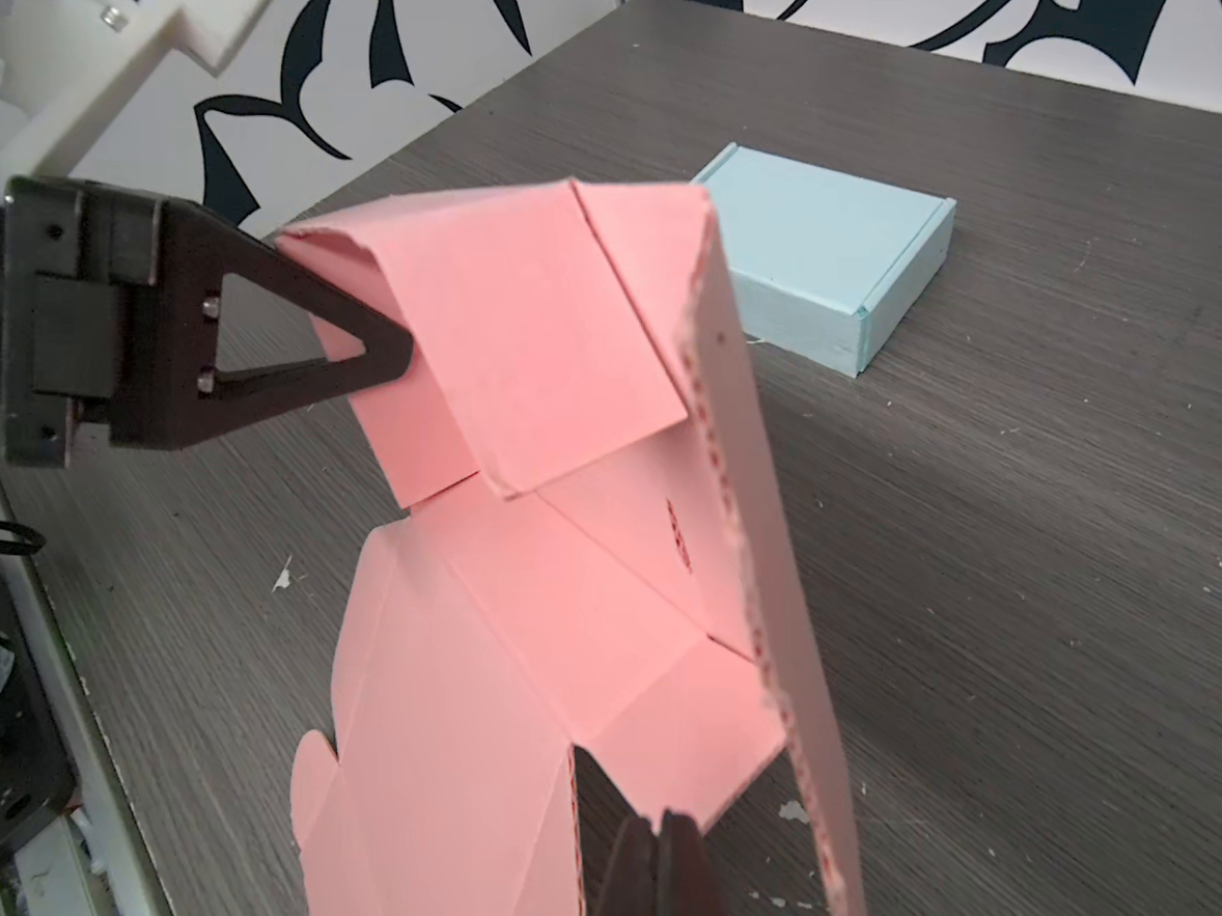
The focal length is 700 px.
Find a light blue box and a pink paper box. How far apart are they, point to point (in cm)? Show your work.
Light blue box: at (832, 240), depth ≈ 39.1 cm
Pink paper box: at (576, 598), depth ≈ 21.3 cm
Difference across the image ≈ 19.6 cm
Depth difference = 39.1 - 21.3 = 17.8 cm
Total distance = √(difference across the image² + depth difference²) = √(19.6² + 17.8²) = 26.5 cm
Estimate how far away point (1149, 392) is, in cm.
34.4
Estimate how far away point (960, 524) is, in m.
0.319
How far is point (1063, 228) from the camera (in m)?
0.426
